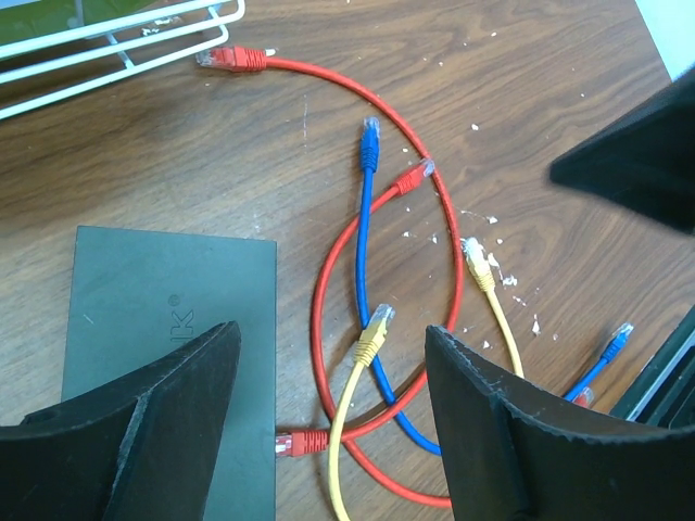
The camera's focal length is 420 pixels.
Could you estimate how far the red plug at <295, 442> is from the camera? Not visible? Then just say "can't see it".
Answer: 23.9 cm
